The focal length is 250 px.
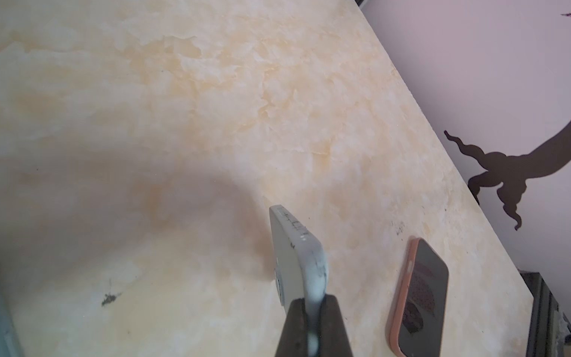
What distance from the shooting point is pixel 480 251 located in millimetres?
428

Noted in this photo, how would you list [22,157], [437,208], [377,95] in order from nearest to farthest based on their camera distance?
[22,157], [437,208], [377,95]

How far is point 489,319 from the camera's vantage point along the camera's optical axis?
0.374 m

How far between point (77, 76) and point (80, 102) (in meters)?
0.024

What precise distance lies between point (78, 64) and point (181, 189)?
0.131 m

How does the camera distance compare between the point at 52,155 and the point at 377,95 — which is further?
the point at 377,95

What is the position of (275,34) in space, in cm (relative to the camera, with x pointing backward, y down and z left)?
(-36.7, -20.0, 1.3)

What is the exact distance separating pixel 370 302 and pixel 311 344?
0.246m

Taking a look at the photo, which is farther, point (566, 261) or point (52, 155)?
point (566, 261)

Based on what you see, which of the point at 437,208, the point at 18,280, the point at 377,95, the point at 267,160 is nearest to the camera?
the point at 18,280

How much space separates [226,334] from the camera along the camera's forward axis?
21.0 cm

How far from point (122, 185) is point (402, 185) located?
14.20 inches

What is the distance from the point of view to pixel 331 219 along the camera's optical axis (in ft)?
0.977

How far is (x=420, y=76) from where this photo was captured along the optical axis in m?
0.554

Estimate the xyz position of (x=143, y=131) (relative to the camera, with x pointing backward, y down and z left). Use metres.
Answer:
(-0.236, -0.039, 0.125)

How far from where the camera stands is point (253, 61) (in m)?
0.328

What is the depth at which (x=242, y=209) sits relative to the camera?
0.252 m

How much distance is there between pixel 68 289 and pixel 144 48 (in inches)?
8.16

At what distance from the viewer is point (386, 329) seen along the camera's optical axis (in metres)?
0.282

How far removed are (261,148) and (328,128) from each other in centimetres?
11.5

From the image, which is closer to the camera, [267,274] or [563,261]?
[267,274]

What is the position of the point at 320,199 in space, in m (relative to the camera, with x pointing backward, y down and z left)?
(-0.301, 0.023, -0.044)

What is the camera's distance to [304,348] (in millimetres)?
67
